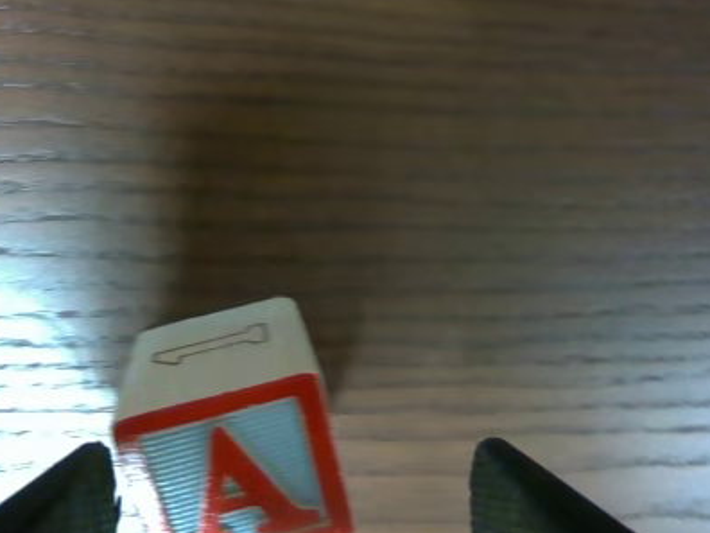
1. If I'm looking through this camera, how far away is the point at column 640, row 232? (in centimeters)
11.9 cm
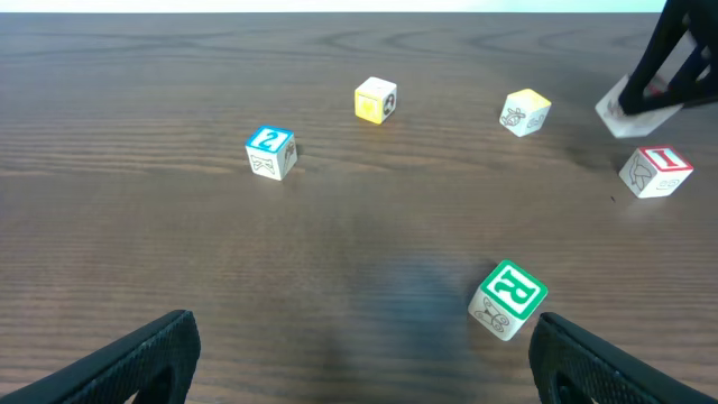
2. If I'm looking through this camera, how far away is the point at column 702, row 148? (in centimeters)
34.0 cm
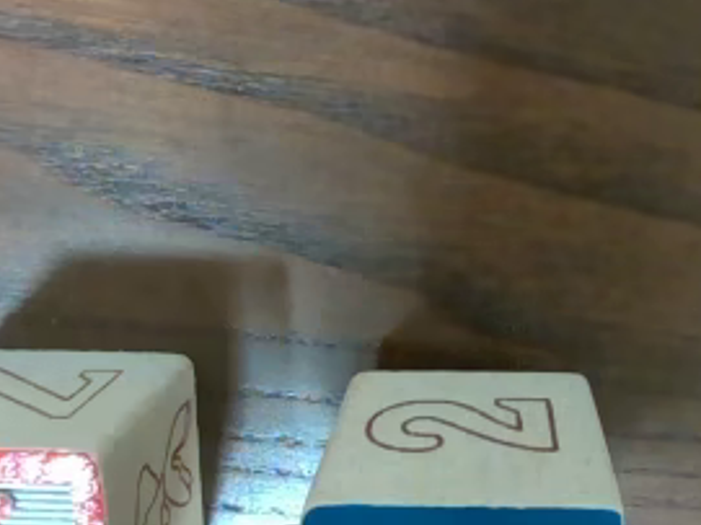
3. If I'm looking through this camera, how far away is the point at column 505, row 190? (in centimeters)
10.5 cm
